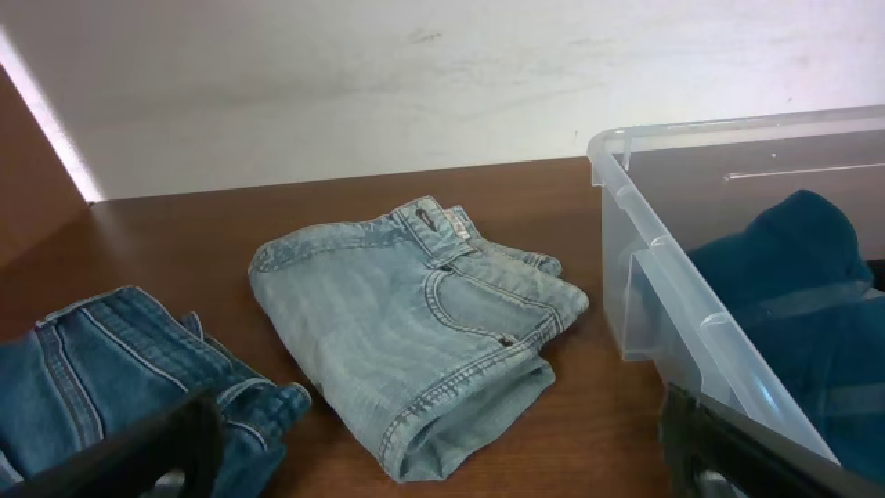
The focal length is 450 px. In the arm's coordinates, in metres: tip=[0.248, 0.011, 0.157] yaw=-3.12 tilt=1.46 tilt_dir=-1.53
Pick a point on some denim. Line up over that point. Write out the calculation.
Denim: at (416, 310)
Where the gripper would land: below the image
Error right in the image ≈ -0.036 m
Error up in the image ≈ 0.195 m
Image right, in the arm's axes = (cos(yaw), sin(yaw)) = (cos(-3.12), sin(-3.12)) = (-1.000, -0.022)
Image up, in the arm's axes = (-sin(yaw), cos(yaw)) = (0.022, -1.000)
Move = error right × image right + error up × image up = -0.036 × (-1.000, -0.022) + 0.195 × (0.022, -1.000) = (0.040, -0.194) m
Target = tip + move = (0.248, 0.011) + (0.040, -0.194) = (0.288, -0.183) m
Length of the move = √(0.040² + (-0.194)²) = 0.198 m
Lined up to begin with (within 0.02 m)? 0.198 ≥ 0.02, so no
